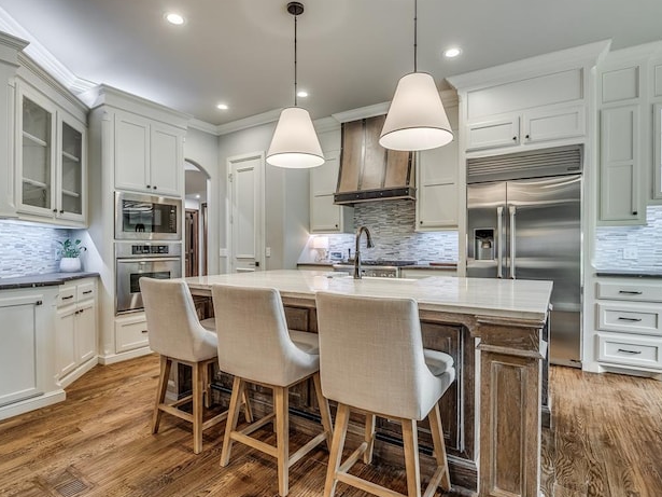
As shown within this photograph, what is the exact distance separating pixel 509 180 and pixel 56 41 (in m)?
4.14

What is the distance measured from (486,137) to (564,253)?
1339mm

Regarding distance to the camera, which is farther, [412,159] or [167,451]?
[412,159]

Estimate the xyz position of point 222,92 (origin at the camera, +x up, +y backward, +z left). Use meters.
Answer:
(1.71, -4.05, 1.19)

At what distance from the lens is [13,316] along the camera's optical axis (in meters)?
2.45

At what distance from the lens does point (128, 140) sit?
12.2ft

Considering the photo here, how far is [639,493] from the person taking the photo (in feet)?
5.49

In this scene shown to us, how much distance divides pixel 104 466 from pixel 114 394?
3.54ft

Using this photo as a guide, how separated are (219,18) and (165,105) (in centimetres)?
194

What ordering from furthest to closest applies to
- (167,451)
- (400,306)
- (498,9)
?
1. (498,9)
2. (167,451)
3. (400,306)

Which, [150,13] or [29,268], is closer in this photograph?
[150,13]

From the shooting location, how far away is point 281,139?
250 centimetres

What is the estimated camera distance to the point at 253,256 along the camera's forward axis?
4935 millimetres

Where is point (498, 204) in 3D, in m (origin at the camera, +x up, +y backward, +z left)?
(0.43, -3.59, -1.64)

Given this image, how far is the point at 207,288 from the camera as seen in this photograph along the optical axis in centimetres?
220

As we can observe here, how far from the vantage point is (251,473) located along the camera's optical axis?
182 cm

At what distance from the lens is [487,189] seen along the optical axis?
3.67 m

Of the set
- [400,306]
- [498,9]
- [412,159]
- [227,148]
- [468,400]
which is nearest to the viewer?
[400,306]

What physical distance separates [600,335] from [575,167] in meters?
1.52

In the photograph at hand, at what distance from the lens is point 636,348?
10.4ft

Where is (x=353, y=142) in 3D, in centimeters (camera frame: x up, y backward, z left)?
(135, -474, -29)

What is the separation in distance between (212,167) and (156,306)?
11.8 ft

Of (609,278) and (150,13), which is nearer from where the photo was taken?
(150,13)
